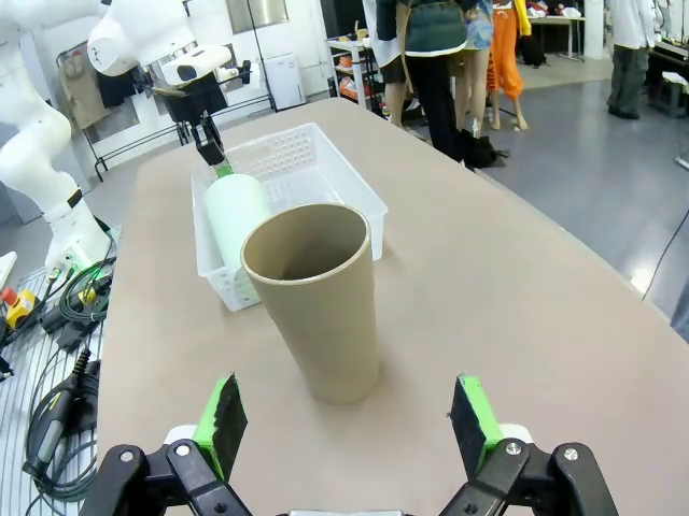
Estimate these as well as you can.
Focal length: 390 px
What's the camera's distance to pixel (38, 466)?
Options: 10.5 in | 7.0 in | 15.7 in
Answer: 15.7 in
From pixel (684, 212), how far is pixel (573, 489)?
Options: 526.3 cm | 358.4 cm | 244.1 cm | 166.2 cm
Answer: 244.1 cm
